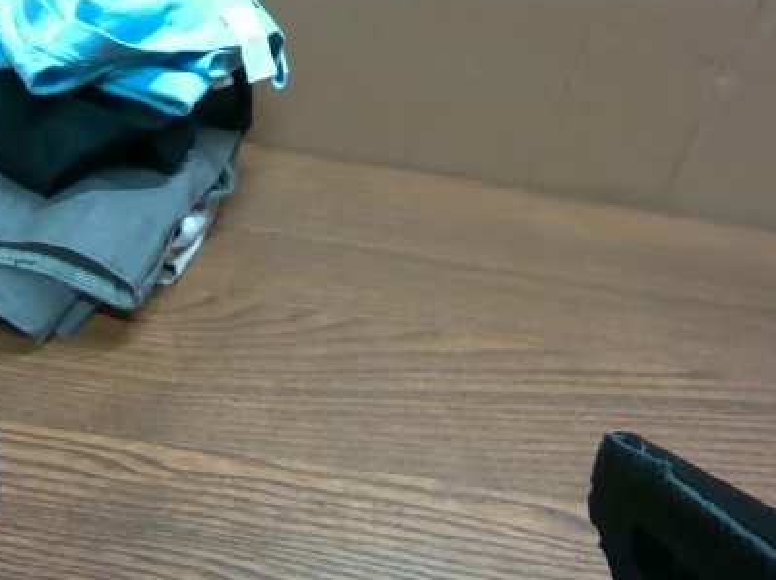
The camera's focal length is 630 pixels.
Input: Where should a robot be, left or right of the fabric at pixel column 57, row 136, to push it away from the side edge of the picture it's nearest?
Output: left
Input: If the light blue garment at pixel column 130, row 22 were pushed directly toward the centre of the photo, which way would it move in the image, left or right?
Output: right
